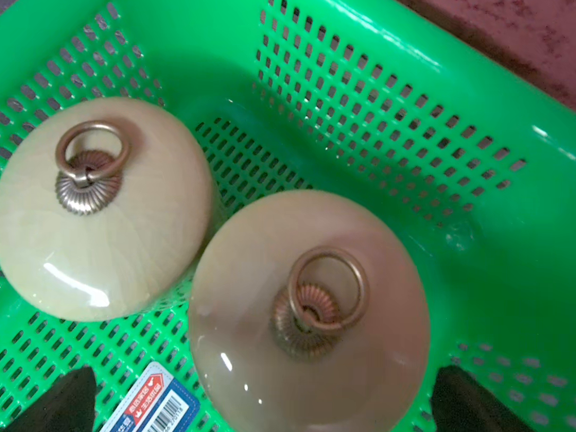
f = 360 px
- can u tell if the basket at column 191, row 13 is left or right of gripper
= left
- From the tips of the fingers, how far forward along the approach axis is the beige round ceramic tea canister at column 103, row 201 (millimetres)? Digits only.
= 46
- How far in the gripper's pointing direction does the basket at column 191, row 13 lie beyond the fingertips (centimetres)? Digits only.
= 14.2
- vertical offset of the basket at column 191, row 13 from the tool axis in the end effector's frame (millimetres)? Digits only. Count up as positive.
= 81
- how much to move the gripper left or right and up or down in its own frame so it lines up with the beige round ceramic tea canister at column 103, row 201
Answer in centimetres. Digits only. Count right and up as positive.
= -5.5, 2.9
